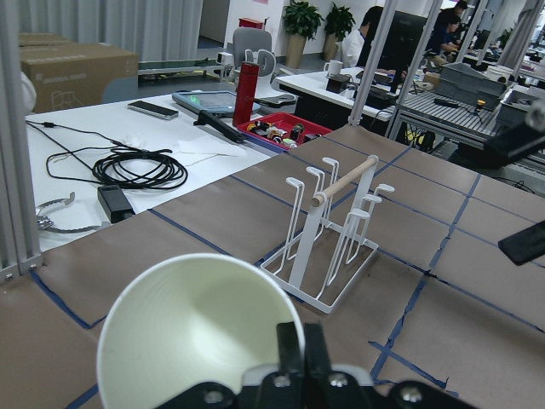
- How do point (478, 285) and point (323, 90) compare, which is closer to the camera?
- Looks like point (478, 285).
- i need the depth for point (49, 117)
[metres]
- Somewhere near 1.179 m.
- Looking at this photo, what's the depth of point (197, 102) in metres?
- 1.464 m or so.
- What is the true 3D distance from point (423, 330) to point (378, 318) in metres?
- It comes to 0.070 m.
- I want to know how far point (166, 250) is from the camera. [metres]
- Close to 0.645 m.
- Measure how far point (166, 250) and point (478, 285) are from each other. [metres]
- It's about 0.567 m.
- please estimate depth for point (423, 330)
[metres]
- Depth: 0.603 m.
